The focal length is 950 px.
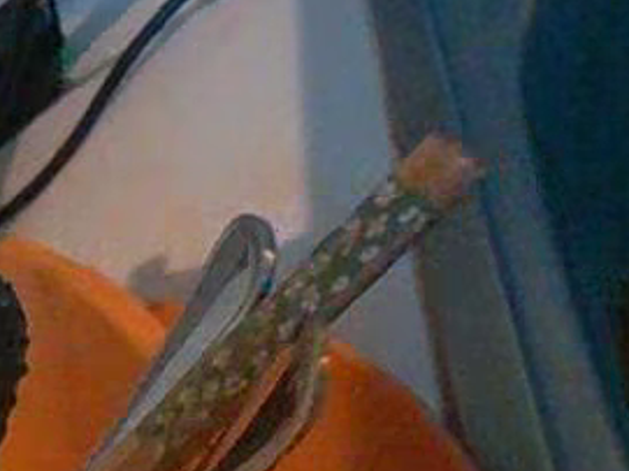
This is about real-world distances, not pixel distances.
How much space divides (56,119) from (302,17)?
0.127 m

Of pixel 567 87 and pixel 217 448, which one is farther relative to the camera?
pixel 567 87

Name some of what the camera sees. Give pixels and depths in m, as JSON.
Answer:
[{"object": "patterned flat utensil", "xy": [244, 344], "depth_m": 0.130}]

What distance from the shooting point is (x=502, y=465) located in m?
0.199

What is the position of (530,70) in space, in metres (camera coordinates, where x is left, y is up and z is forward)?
(-0.060, 0.047, 0.271)

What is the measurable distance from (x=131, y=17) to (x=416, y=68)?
0.554 feet

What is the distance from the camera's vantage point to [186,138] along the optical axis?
33.5cm

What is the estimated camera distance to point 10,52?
39.6 cm

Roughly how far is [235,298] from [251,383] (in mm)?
14

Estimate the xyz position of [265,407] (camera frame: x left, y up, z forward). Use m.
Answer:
(0.007, -0.025, 0.135)

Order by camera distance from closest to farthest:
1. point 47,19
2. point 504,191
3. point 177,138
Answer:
point 504,191 < point 177,138 < point 47,19

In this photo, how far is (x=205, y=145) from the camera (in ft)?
1.072

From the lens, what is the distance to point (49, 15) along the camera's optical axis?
407 mm

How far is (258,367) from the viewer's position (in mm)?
128

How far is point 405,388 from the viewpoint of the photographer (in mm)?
211

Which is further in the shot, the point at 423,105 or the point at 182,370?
the point at 423,105

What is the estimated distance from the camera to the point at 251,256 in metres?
0.142

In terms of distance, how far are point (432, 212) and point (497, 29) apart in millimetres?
174
